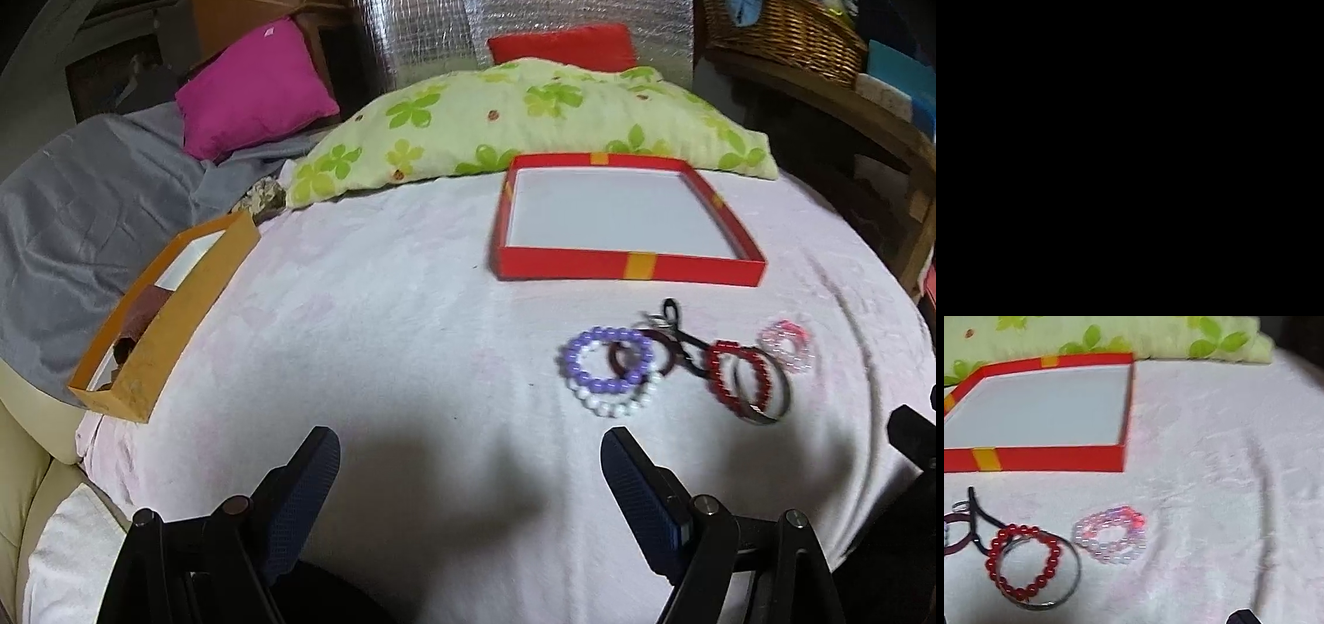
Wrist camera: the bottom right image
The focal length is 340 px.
Question: The point at (x=1046, y=490) is how far from the camera?
Answer: around 304 mm

Question: Less than 130 mm from the camera: is that where the shallow red box at (x=1012, y=460) is?
Answer: no

Question: Please report the distance between the lens and the point at (x=970, y=477).
Answer: around 323 mm

Question: Can you tell how far the point at (x=1068, y=503) is from the camera?
Answer: around 291 mm

Question: whats closer to the camera the green floral pillow at (x=1055, y=317) or the point at (x=1005, y=453)
Answer: the point at (x=1005, y=453)

